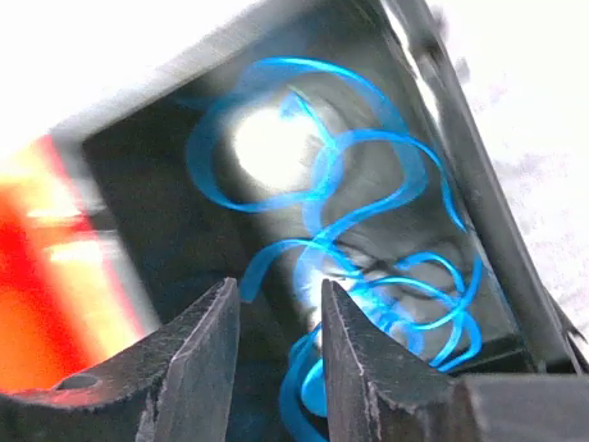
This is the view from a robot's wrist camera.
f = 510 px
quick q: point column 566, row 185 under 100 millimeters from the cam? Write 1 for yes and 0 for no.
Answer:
0
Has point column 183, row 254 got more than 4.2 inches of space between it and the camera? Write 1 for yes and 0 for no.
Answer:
1
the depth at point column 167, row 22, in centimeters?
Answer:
22.9 centimeters
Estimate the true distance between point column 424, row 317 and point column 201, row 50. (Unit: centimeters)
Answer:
14.2 centimeters
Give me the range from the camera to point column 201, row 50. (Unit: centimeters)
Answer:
15.1 centimeters
